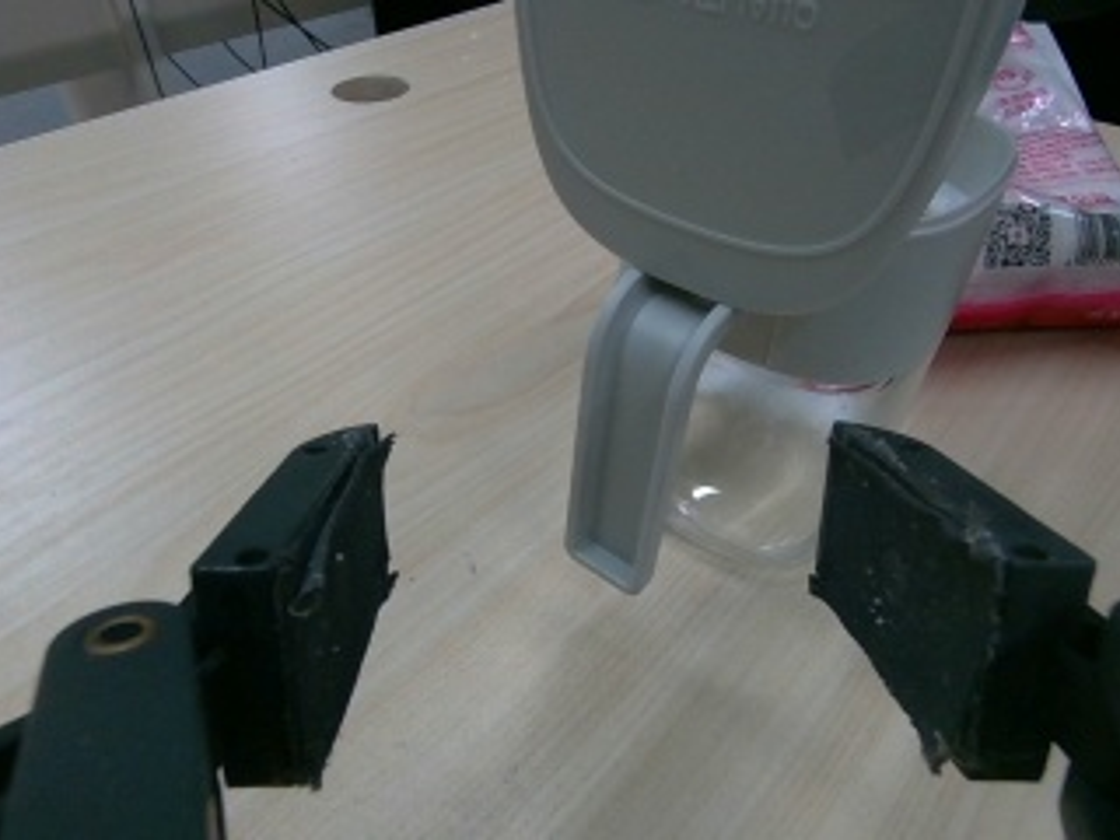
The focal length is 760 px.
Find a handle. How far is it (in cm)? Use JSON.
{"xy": [645, 435], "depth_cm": 14.6}
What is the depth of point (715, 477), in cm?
23.1
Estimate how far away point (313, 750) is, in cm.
7.3
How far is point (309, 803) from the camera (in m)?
0.16
